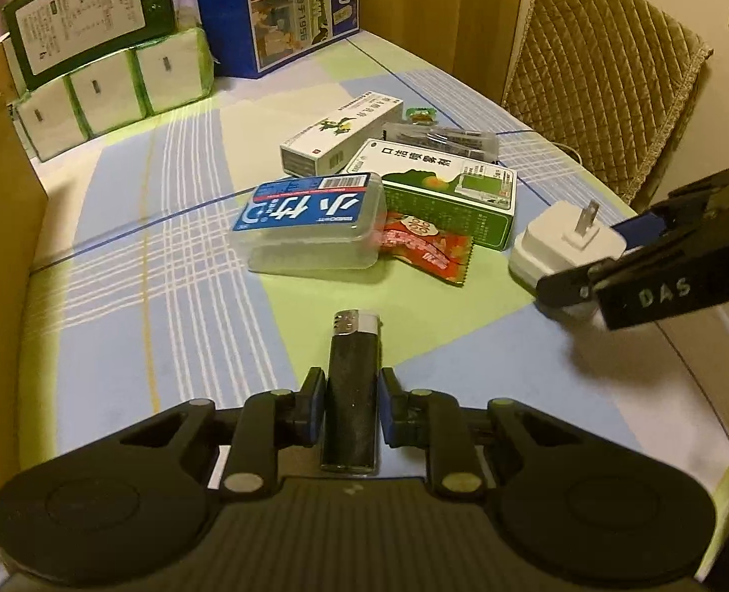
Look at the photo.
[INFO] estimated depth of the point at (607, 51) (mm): 498
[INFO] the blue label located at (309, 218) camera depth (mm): 192
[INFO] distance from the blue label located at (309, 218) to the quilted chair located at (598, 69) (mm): 738
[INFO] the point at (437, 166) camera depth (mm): 242
